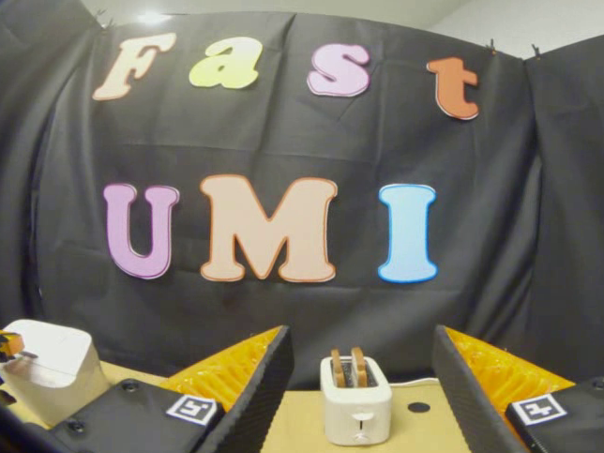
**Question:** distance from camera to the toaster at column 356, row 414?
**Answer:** The toaster at column 356, row 414 sits about 0.423m away.

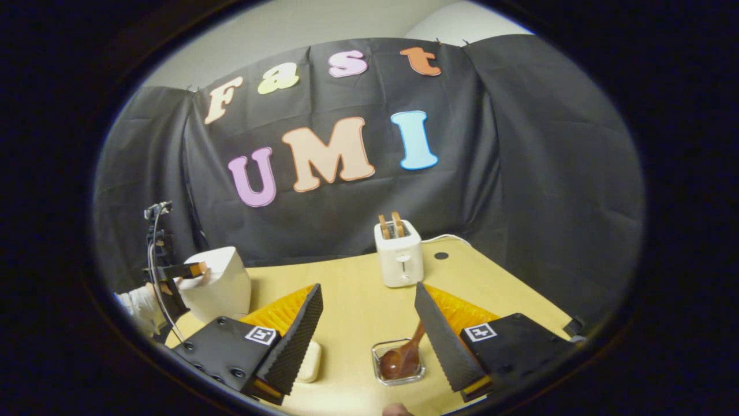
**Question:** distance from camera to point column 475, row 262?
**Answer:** Point column 475, row 262 sits about 0.561m away.

